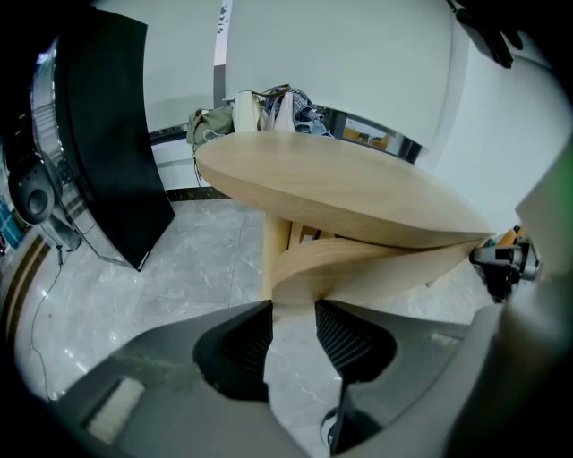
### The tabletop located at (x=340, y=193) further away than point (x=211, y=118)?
No

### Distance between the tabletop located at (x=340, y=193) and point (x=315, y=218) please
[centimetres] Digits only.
2.0

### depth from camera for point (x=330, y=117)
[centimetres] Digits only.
77.4

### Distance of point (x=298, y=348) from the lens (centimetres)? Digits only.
33.4

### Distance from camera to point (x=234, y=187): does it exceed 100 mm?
No

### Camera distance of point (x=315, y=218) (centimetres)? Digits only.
7.7

